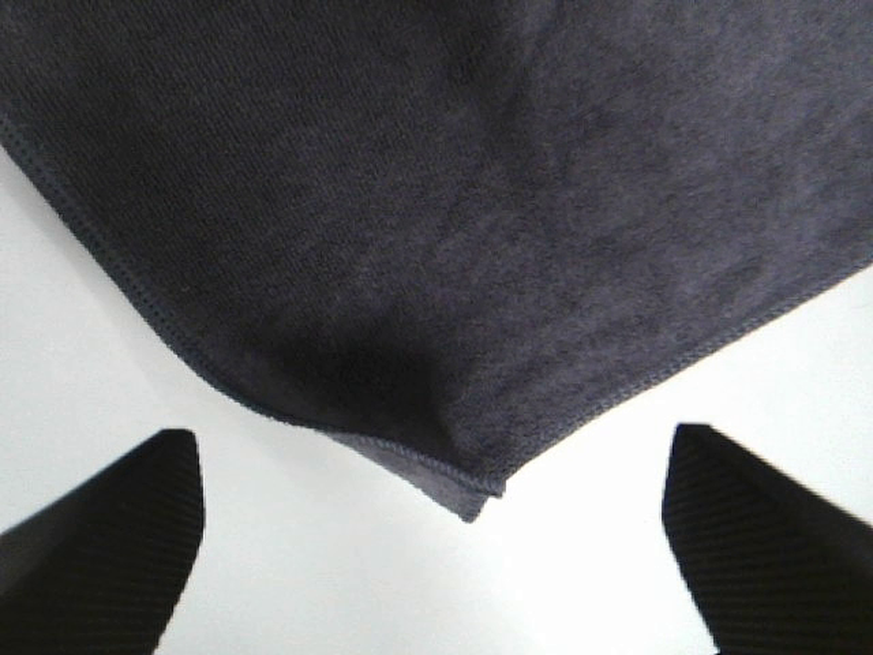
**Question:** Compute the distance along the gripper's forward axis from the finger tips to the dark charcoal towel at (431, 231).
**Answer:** Approx. 78 mm.

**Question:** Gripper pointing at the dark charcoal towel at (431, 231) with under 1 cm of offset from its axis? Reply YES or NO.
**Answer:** NO.

